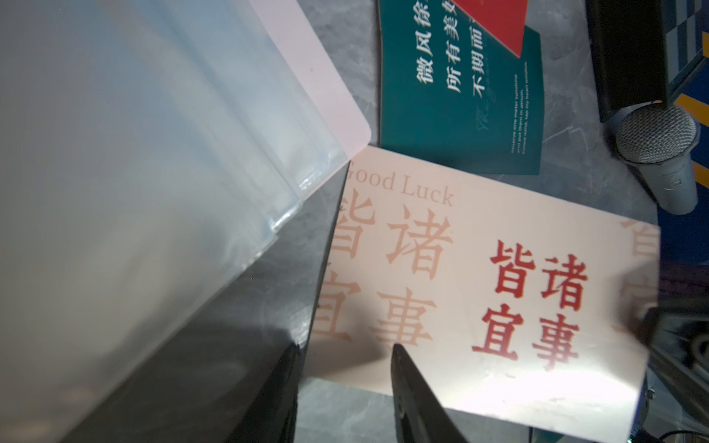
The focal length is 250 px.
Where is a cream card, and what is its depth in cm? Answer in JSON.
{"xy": [480, 249], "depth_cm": 10.9}
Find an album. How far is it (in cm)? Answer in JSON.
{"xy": [334, 95], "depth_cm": 10.2}
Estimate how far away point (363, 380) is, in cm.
10.4
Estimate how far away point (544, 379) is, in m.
0.108
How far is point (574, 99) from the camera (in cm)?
20.3
